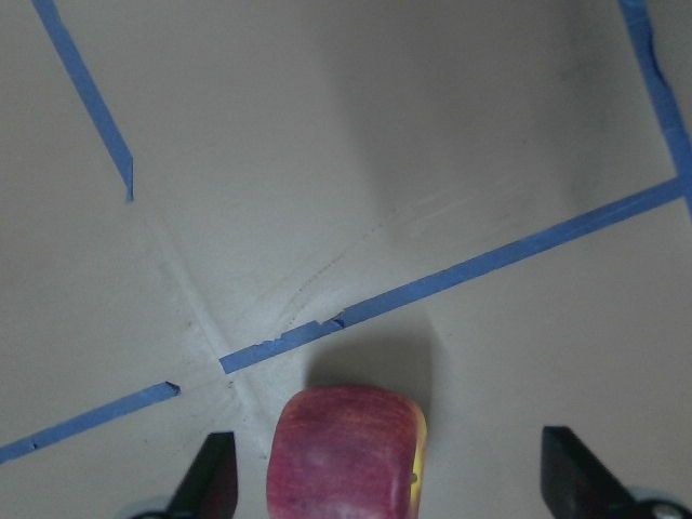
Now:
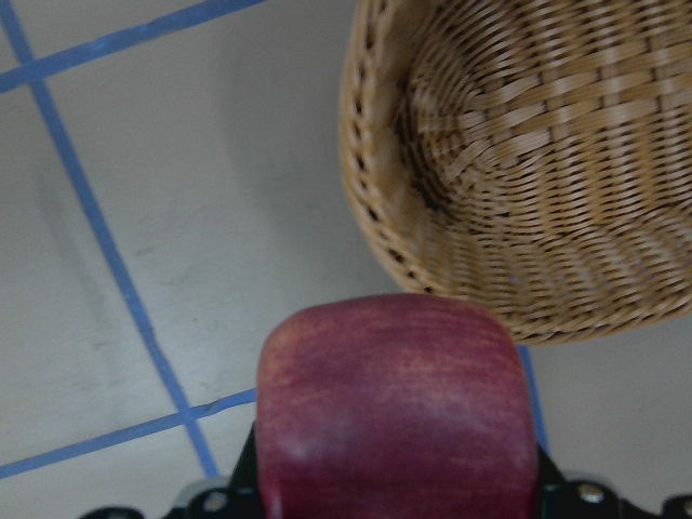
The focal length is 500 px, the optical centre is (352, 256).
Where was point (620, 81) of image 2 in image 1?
out of view
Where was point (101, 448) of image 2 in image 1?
[543, 245]
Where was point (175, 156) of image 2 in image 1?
out of view
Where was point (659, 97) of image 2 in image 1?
out of view
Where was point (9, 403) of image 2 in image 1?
[418, 180]
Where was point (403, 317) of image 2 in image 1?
moved
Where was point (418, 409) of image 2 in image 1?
moved
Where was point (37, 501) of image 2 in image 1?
[439, 338]
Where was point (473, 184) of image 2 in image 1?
out of view
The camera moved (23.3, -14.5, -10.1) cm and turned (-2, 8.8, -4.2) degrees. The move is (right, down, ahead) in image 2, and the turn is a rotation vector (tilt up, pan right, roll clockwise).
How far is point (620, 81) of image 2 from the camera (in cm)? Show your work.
Match in image 1: out of view, so can't triangulate
Estimated depth ≈ 29.2 cm
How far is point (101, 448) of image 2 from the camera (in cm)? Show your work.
Match in image 1: (543, 245)
Lens distortion: small
With the camera's turn undone = (543, 245) rotated by (2, -8.8, 4.2) degrees = (460, 239)
Disparity in x = 460 - 101 = 359 px
Pixels from centre = 460 - 352 = 108 px
Depth = (focal length * move right - pixels from centre * move ahead) / disparity = (500 * 23.3 - 108 * (-10.1)) / 359 = (11650 - (-1090.8)) / 359 = 12740.8 / 359 = 35.5 cm
